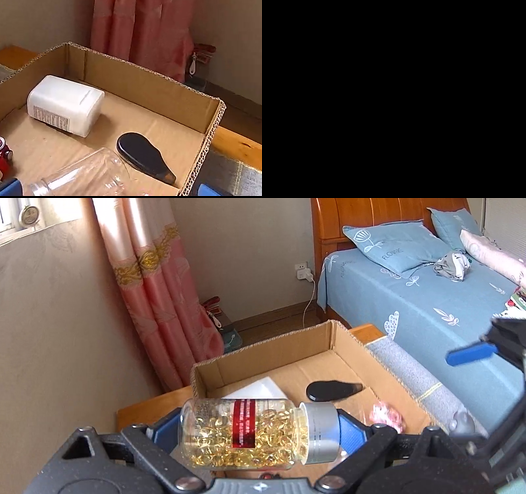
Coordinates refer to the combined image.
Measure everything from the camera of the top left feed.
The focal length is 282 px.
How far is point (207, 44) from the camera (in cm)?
126.4
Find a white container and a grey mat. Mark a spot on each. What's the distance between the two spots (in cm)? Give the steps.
White container: at (66, 104), depth ≈ 33.1 cm
Grey mat: at (245, 179), depth ≈ 34.0 cm
Difference across the image ≈ 25.3 cm
Depth difference = 34.0 - 33.1 = 0.9 cm
Straight-line distance = √(difference across the image² + depth difference²) = √(25.3² + 0.9²) = 25.3 cm
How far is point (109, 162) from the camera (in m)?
0.32
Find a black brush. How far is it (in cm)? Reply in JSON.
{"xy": [143, 157], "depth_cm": 32.0}
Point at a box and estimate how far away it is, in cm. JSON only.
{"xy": [158, 120], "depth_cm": 39.3}
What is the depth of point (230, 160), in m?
0.36
